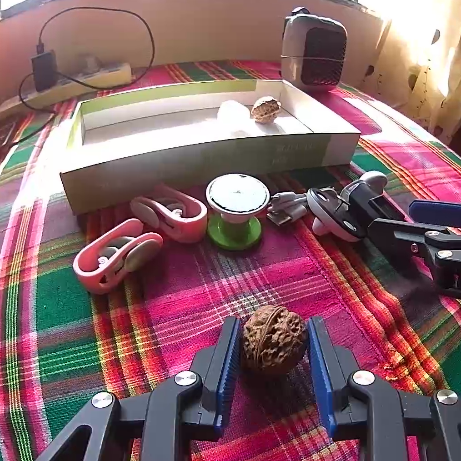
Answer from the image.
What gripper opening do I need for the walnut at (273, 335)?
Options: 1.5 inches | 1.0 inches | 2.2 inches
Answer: 1.0 inches
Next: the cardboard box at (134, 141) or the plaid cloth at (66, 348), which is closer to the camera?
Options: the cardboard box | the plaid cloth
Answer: the plaid cloth
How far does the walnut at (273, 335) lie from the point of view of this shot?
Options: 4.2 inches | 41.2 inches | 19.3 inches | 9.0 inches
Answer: 4.2 inches
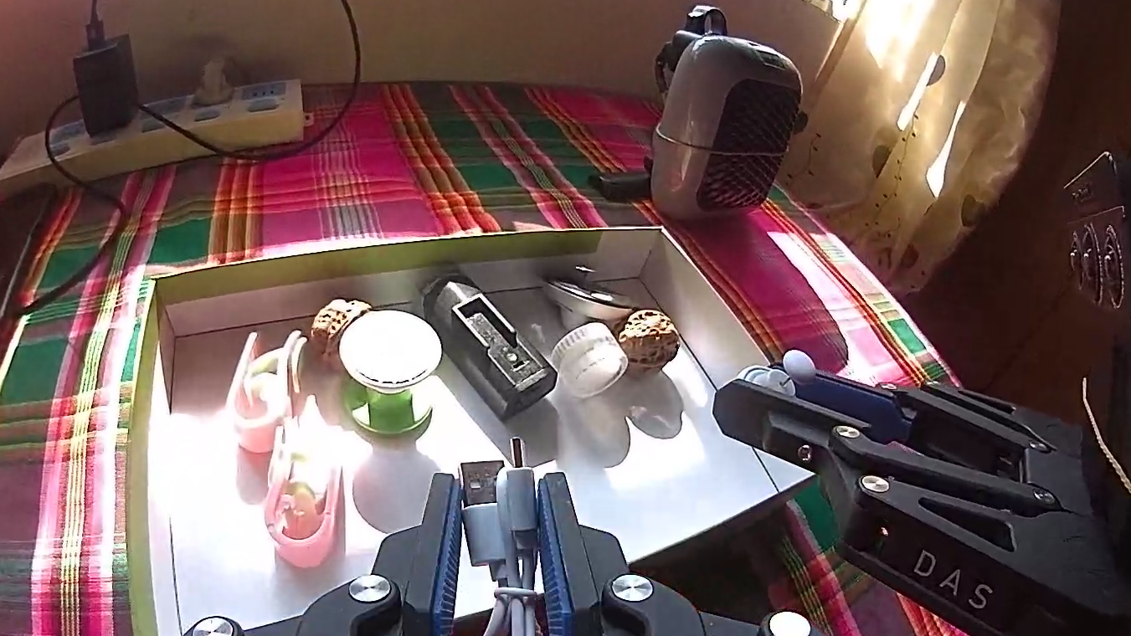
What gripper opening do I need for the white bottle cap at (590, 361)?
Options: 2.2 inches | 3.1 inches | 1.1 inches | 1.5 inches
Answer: 1.1 inches
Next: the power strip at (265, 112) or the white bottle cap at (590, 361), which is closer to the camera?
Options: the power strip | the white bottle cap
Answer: the white bottle cap
